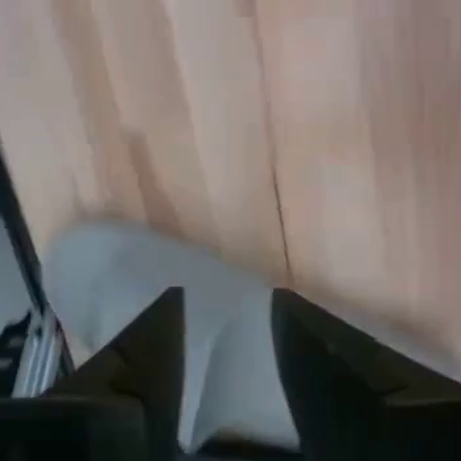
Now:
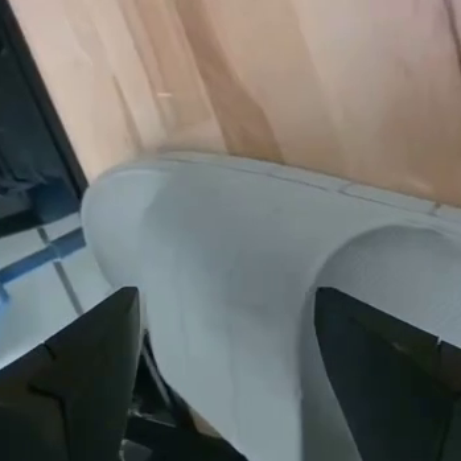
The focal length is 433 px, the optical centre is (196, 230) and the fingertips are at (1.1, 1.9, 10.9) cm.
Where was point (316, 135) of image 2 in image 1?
[204, 225]
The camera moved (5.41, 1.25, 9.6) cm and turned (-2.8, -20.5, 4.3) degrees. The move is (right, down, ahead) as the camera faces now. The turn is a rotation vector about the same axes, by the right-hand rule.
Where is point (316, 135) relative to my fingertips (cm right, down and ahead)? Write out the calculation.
Same point in image 1: (204, 225)
Lens distortion: small
With the camera's turn undone = (204, 225) rotated by (2.8, 20.5, -4.3) degrees = (366, 196)
Disparity in y = 196 - 135 = 61 px
Pixels from centre = 196 - 230 = -34 px
Depth = (focal length · move down - pixels from centre · move ahead) / disparity = (433 · 1.25 - (-34) · 9.6) / 61 = (541.25 - (-326.4)) / 61 = 867.65 / 61 = 14.2 cm
Right of the camera = (x - centre x) · depth / focal length = (316 - 196) · 14.2 / 433 = 3.9 cm
Down from the camera = (y - centre y) · depth / focal length = (135 - 230) · 14.2 / 433 = -3.1 cm
Offset = (right, down, depth) - fingertips = (3.9, -3.1, 14.2) - (1.1, 1.9, 10.9) = (2.8, -5.0, 3.3) cm
Between the fingers? no
